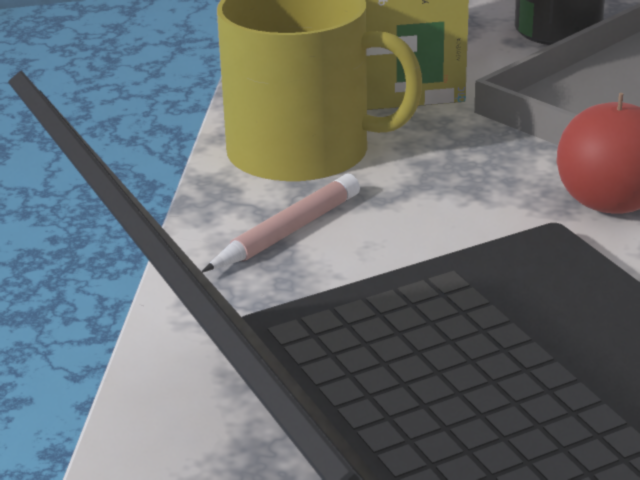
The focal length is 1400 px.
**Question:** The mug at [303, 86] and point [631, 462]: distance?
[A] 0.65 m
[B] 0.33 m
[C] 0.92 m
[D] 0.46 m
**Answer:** B

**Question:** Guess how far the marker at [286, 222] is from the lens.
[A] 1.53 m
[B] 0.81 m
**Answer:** B

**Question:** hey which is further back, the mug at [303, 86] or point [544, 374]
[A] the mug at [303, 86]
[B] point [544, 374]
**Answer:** A

